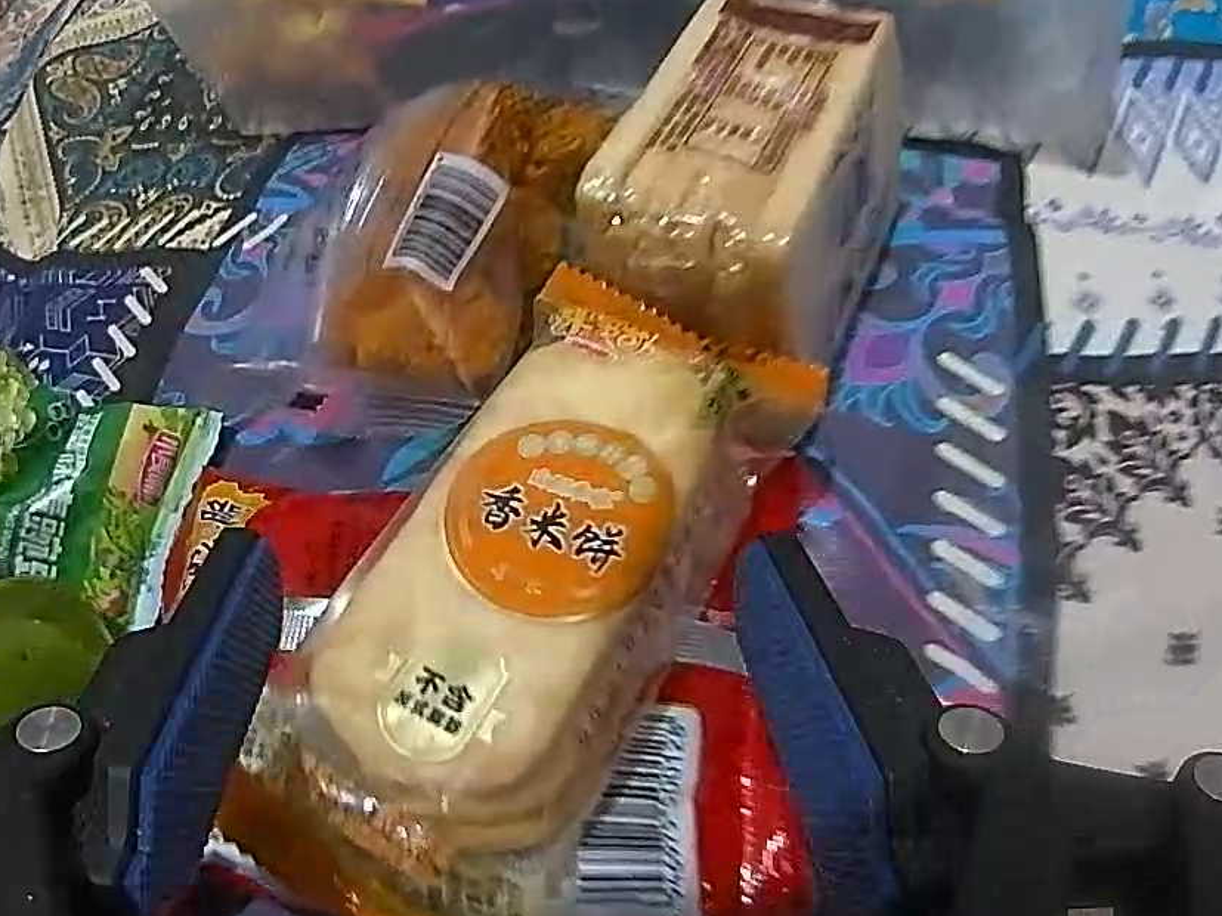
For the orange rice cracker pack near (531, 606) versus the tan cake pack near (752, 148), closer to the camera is the orange rice cracker pack.
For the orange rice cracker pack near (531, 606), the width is 4.1 centimetres.
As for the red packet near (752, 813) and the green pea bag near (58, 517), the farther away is the green pea bag.
